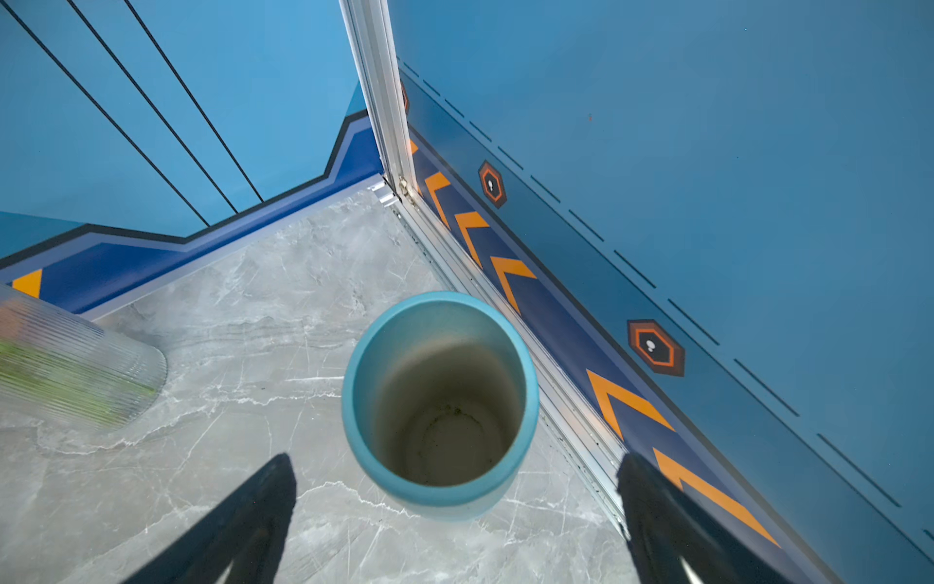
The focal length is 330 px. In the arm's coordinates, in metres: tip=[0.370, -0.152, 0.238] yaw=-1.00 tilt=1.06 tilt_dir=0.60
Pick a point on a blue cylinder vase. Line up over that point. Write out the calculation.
Blue cylinder vase: at (433, 459)
Where the gripper would land: (454, 473)
Offset right in the image ≈ -0.030 m
Offset up in the image ≈ 0.030 m
Image right, in the arm's axes = (cos(yaw), sin(yaw)) = (cos(-1.00), sin(-1.00)) = (0.540, -0.841)
Image up, in the arm's axes = (-sin(yaw), cos(yaw)) = (0.841, 0.540)
Move = offset right × image right + offset up × image up = -0.030 × (0.540, -0.841) + 0.030 × (0.841, 0.540) = (0.009, 0.041) m
Target = tip + move = (0.370, -0.152) + (0.009, 0.041) = (0.379, -0.111) m
Distance to move = √(0.009² + 0.041²) = 0.042 m
Already lined up (within 0.02 m)? 0.042 ≥ 0.02, so no
